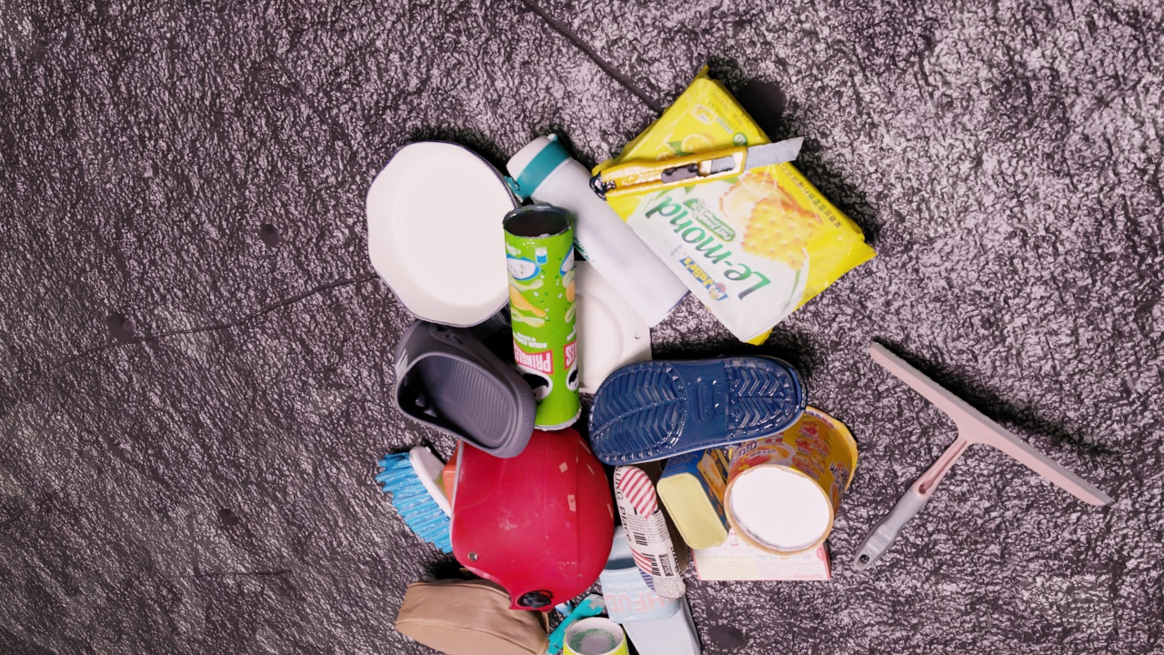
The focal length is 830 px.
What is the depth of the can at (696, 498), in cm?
93.3
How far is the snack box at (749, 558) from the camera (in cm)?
97.1
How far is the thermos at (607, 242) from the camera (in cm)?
85.7
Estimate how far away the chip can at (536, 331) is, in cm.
86.5
